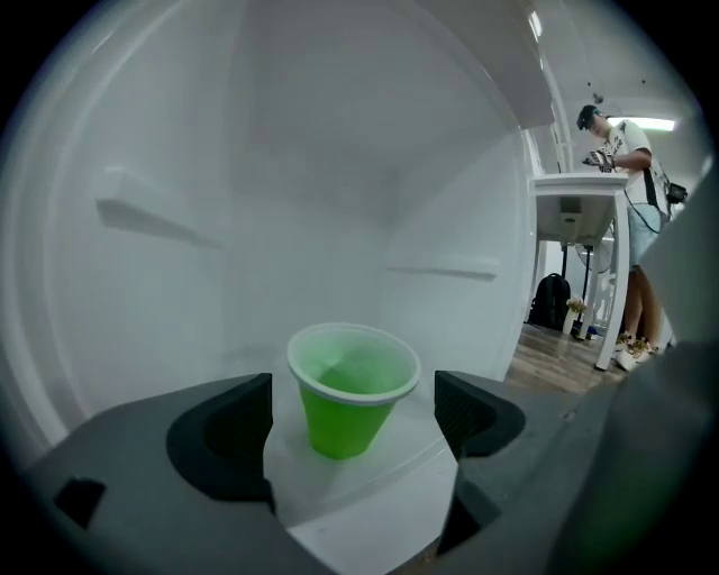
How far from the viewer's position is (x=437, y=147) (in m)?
0.16

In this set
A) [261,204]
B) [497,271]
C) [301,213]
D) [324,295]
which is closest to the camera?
[497,271]

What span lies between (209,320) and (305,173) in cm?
18.5

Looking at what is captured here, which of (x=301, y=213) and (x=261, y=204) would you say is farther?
(x=301, y=213)

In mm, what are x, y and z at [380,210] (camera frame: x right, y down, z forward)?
(27, -100, 210)

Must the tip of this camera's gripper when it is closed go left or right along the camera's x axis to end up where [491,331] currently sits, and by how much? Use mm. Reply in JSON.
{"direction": "right", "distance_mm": 112}

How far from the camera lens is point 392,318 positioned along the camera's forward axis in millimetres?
223

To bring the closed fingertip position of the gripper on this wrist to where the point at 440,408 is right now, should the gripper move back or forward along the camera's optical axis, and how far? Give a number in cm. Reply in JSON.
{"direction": "back", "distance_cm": 2.3}

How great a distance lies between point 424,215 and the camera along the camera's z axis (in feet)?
0.60

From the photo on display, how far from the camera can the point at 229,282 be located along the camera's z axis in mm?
144

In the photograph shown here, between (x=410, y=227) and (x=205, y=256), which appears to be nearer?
(x=205, y=256)

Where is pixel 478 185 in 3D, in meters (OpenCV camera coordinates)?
(0.115, -0.098, 0.130)

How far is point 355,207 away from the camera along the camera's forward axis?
19.5cm

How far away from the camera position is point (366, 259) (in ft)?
0.71

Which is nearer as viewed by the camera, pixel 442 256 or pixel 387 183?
pixel 442 256

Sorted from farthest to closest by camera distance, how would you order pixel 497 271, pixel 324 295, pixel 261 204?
pixel 324 295
pixel 261 204
pixel 497 271

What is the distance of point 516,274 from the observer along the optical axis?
4.38 inches

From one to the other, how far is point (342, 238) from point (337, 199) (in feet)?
0.15

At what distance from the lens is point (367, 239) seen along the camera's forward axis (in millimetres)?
211

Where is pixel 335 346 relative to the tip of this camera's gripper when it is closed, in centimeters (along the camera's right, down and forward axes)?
(-2.5, -1.0, 0.8)

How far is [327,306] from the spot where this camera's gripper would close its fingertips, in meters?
0.11

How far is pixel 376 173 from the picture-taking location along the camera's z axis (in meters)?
0.20

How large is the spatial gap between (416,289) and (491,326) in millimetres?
89

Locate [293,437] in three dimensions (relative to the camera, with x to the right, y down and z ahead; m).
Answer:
(-0.067, 0.154, 0.133)

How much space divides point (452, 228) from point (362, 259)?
110 mm

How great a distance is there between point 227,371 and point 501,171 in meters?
0.35

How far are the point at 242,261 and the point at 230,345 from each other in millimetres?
92
